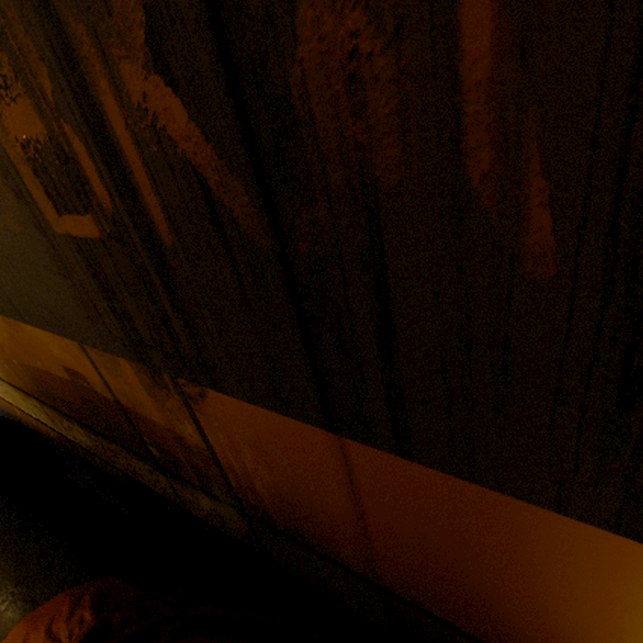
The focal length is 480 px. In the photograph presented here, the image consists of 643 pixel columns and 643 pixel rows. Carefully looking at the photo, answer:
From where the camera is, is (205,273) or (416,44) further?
(205,273)

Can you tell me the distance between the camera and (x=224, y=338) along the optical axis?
63.6 inches

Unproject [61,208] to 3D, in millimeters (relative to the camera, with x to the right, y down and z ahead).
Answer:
(-953, -410, 1703)

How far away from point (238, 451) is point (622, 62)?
1874mm

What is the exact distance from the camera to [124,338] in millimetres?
2086

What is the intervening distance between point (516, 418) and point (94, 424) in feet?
10.2

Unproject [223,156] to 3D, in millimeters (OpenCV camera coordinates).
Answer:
(-235, -378, 1140)

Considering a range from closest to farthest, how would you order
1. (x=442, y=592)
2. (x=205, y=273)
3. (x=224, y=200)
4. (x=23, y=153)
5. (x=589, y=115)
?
(x=589, y=115) → (x=224, y=200) → (x=205, y=273) → (x=23, y=153) → (x=442, y=592)

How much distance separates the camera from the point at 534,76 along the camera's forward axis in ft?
2.45

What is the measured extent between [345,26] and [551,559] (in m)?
1.38

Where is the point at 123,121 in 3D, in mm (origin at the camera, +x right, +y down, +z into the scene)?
(-521, -515, 1254)

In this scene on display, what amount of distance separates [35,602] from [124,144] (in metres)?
1.66

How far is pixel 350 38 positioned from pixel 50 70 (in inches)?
36.2

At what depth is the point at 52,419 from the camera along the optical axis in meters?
4.15

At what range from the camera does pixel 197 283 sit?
1510mm

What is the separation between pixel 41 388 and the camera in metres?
3.62

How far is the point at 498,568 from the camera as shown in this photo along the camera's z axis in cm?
153

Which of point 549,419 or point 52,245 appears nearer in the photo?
point 549,419

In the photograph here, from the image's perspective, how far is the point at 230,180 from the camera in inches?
46.1

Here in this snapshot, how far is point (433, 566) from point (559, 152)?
1.51 metres

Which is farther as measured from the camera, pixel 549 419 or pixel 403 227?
pixel 549 419

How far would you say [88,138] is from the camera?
137 cm

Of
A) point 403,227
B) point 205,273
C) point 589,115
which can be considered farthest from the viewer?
point 205,273
